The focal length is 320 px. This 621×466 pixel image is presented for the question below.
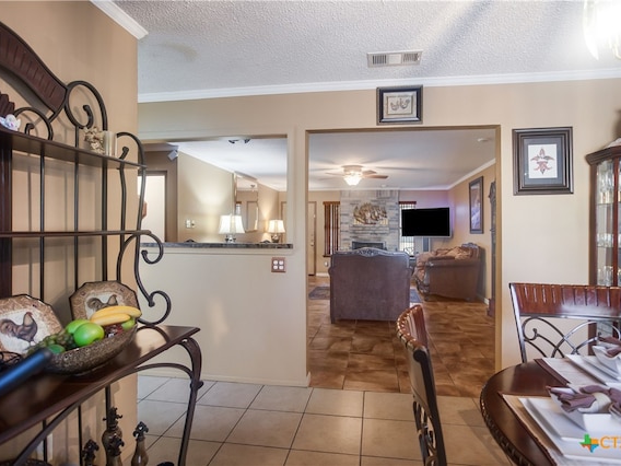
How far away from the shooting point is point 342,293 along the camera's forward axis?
448cm

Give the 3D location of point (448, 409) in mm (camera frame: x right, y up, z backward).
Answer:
(986, -1257, -2265)

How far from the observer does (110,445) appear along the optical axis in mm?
1398

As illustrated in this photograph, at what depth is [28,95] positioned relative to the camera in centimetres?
128

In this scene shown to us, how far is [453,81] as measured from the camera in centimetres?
235

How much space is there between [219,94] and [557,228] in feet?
9.12

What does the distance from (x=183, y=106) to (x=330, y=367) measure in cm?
263

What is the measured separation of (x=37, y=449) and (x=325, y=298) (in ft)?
16.4

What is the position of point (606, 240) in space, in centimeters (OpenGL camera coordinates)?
(204, -5, -215)

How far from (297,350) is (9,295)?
1.87m

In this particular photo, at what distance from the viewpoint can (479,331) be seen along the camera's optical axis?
3.98 metres

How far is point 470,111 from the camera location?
2359 mm

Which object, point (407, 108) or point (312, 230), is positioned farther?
point (312, 230)

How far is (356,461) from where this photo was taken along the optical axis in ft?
5.79

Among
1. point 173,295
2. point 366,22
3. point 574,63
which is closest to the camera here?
point 366,22

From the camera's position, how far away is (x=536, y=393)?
3.23 feet

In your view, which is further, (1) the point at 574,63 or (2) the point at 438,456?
(1) the point at 574,63

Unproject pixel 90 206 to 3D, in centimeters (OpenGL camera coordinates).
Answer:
(-104, 13, -158)

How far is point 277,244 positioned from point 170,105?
1.48 m

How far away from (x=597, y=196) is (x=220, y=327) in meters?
3.00

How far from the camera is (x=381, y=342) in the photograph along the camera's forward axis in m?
3.66

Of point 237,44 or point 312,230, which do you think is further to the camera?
point 312,230

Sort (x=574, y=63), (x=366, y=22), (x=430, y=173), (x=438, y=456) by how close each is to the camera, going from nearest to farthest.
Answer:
(x=438, y=456) → (x=366, y=22) → (x=574, y=63) → (x=430, y=173)
